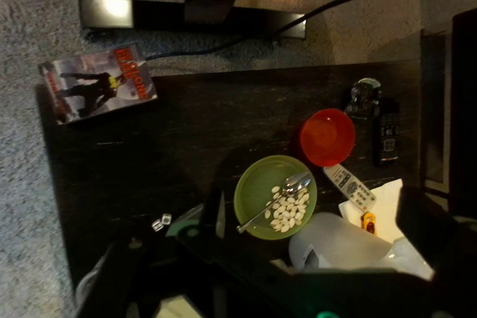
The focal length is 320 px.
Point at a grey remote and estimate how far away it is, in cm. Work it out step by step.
Pixel: (350, 187)
Edge pixels: (342, 193), (357, 178)
Size in the image = sqrt((357 - 342)**2 + (193 - 178)**2) = 21 px
True size ~ 4.7 cm
Depth = focal length * true size / size in the image = 320 * 4.7 / 21 = 71.6 cm
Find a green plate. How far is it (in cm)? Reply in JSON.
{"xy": [252, 190], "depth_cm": 68.1}
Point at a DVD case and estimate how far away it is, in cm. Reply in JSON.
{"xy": [99, 84], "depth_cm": 60.0}
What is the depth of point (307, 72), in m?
0.680
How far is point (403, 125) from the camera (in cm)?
74.1
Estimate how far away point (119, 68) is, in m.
0.602
